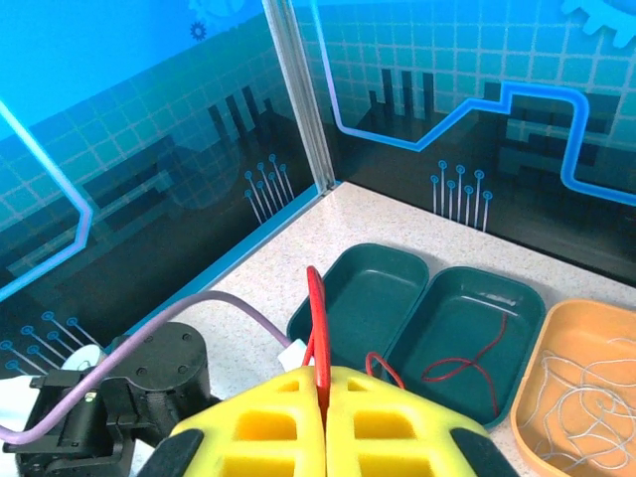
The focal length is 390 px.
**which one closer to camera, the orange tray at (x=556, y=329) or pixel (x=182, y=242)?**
the orange tray at (x=556, y=329)

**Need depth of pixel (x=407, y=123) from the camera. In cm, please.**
73.6 centimeters

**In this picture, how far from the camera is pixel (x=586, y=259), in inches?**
25.1 inches

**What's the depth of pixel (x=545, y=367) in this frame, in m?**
0.533 meters

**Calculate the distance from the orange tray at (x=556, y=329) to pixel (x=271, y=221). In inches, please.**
25.0 inches

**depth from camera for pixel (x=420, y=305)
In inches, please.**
23.5 inches

